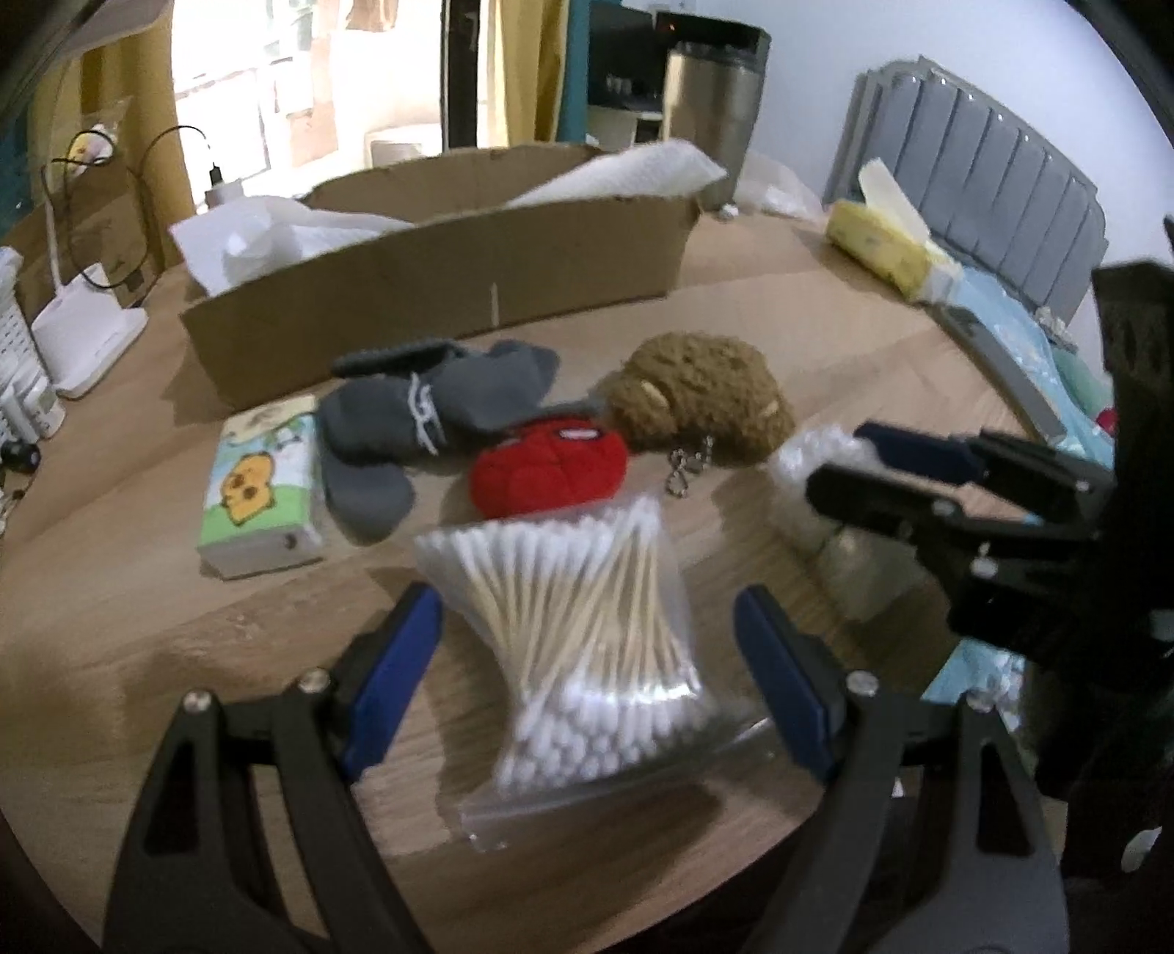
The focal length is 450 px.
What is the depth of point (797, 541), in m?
0.152
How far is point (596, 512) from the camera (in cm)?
12.6
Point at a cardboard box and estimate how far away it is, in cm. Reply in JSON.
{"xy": [478, 266], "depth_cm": 18.0}
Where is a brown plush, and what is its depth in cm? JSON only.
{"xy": [687, 385], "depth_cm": 16.3}
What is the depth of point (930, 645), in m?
0.130
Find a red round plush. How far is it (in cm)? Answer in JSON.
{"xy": [564, 461], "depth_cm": 13.3}
